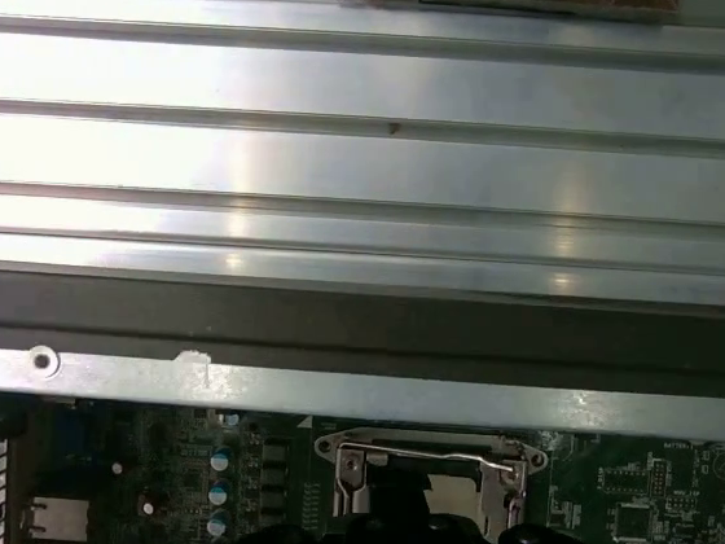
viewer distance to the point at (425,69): 0.255 meters
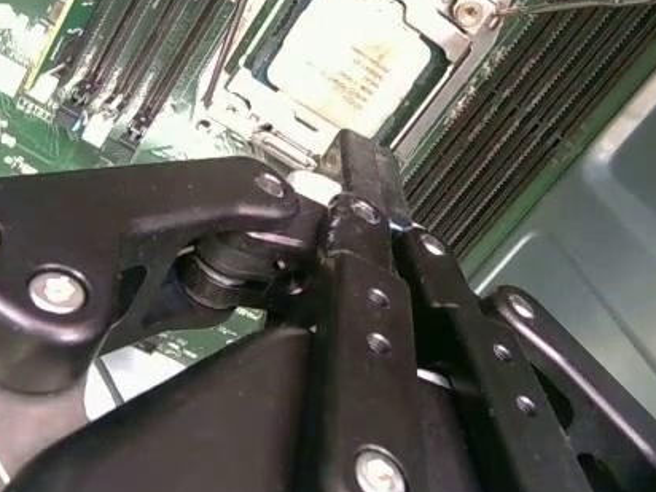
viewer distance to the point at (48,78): 0.194 meters
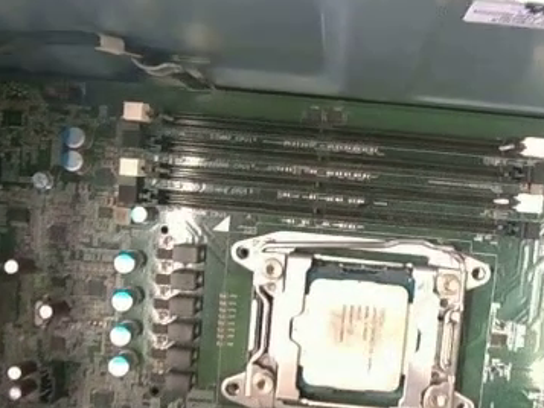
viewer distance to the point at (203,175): 0.247 meters
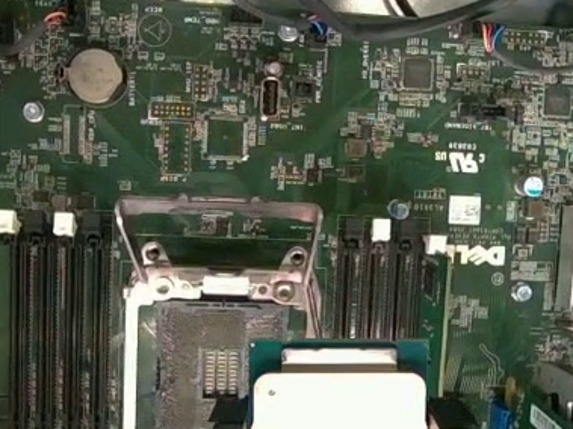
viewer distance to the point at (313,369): 0.140 meters
